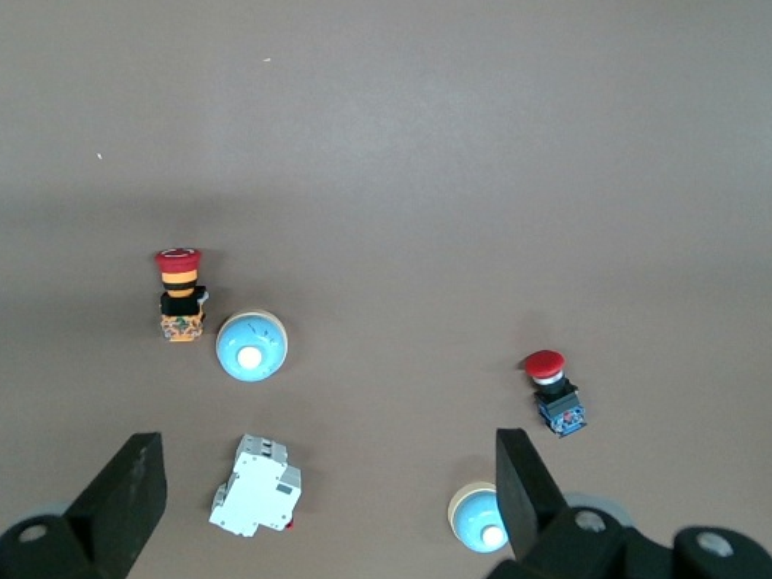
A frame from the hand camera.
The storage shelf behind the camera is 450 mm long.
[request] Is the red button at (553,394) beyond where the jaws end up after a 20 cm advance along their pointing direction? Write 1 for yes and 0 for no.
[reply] 1
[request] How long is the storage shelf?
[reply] The storage shelf is 450 mm long.
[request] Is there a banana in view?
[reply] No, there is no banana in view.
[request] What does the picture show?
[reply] Two red-topped push-button switches, two round blue objects with white centers and a white modular device lie on a plain grey surface, with dark gripper fingers at the bottom edge.
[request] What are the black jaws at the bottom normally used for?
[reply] They are normally used for gripping and picking up objects.
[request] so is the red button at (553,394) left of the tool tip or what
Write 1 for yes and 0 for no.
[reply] 0
